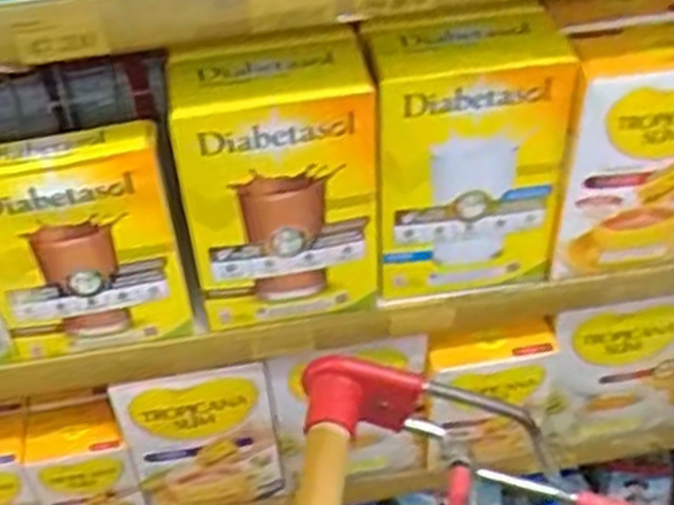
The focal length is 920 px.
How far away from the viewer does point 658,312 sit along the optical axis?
2.680 ft

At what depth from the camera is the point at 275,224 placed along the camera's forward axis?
0.67m

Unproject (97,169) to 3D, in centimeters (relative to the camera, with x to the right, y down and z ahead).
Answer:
(-16.1, -5.6, 61.3)

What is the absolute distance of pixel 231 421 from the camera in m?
0.81

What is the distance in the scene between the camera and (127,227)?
645 mm

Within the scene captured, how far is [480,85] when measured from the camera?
0.63 m

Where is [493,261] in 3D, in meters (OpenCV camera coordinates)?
(0.125, 0.007, 0.738)

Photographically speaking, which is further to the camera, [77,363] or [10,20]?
[77,363]

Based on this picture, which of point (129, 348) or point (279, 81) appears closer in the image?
point (279, 81)

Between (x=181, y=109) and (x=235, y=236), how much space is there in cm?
11.2

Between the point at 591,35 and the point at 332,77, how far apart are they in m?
0.19

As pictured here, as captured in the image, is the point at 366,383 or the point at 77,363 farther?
the point at 77,363

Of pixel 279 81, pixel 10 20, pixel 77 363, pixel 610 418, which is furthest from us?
pixel 610 418

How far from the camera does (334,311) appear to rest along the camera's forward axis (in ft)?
2.42

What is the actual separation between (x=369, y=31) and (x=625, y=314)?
0.34 meters

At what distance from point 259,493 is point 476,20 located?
49.1 cm

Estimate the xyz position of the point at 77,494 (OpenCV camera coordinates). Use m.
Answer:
(-0.236, 0.220, 0.831)

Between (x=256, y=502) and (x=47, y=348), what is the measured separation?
0.29 metres

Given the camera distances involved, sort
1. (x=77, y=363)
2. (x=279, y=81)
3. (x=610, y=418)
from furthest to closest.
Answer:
(x=610, y=418), (x=77, y=363), (x=279, y=81)

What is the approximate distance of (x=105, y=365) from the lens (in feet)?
2.39

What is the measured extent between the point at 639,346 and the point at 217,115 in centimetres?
46.2

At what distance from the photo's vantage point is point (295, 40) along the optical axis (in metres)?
0.65

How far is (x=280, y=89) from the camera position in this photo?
61.4 cm
